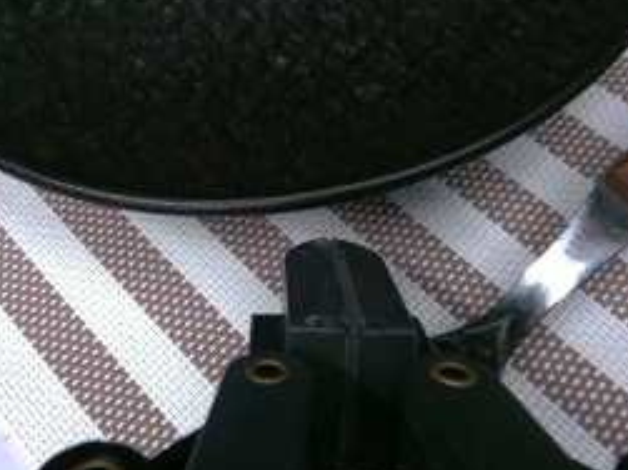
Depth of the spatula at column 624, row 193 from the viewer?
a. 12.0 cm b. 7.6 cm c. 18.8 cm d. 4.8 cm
a.
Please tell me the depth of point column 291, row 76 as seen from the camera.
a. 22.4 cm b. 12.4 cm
b.
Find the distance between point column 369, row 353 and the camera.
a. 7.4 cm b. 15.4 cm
a.
